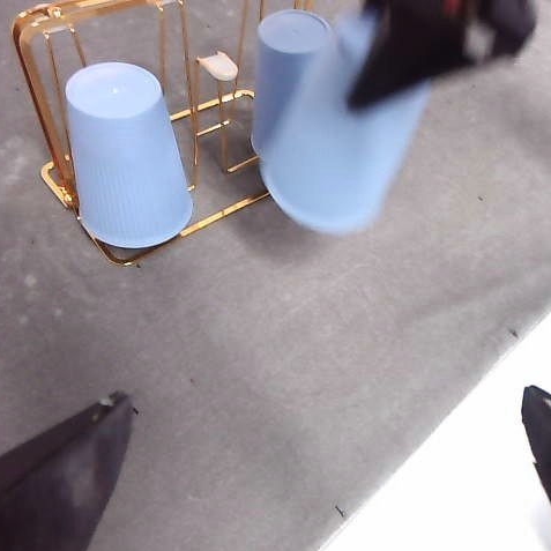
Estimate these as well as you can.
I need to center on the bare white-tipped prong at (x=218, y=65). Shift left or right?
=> Hmm, left.
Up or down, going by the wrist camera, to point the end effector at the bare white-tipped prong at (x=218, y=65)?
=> Up.
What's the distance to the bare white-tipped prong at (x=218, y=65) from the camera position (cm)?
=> 36.5 cm or so.
